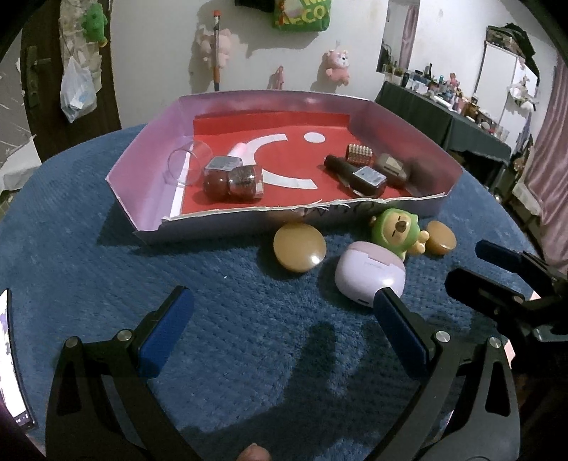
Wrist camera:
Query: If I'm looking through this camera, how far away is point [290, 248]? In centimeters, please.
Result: 14.8 centimeters
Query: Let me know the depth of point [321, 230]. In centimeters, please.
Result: 18.3 centimeters
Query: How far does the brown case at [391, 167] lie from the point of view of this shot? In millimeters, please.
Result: 237 millimeters
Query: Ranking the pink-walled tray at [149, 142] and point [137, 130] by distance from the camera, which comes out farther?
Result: Point [137, 130]
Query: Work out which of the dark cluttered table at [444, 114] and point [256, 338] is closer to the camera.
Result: Point [256, 338]
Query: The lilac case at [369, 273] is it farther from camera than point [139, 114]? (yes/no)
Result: No
